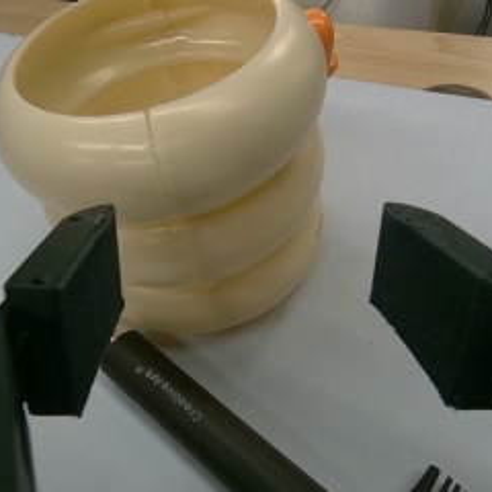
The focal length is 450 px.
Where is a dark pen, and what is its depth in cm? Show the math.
Position in the image: (210, 417)
Endpoints: (189, 451), (226, 407)
Size in pixels = sqrt((226 - 189)**2 + (451 - 407)**2) = 57 px
Real size ~ 1.8 cm
Distance = focal length * real size / size in pixels = 450 * 1.8 / 57 = 14.2 cm
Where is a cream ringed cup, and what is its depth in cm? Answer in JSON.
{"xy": [167, 154], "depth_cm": 10.8}
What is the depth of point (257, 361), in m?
0.17
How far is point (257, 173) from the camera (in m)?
0.12
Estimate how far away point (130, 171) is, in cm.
10.9
